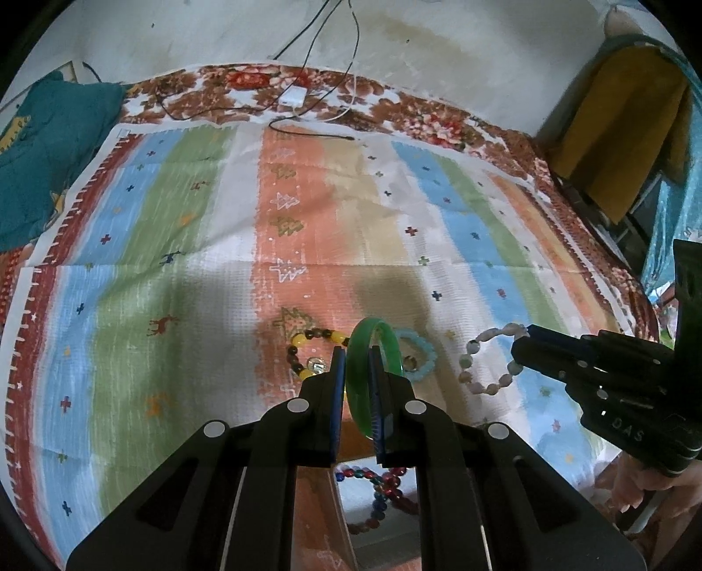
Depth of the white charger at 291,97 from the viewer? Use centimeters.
The white charger at 291,97 sits about 60.7 cm away.
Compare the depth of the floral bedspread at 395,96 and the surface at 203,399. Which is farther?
The more distant is the floral bedspread at 395,96.
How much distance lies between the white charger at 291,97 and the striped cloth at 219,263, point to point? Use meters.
Best guess: 0.607 m.
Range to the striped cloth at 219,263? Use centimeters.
28.3 cm from the camera.
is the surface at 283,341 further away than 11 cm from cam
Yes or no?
yes
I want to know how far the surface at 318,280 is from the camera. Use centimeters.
It's 31.6 cm away.
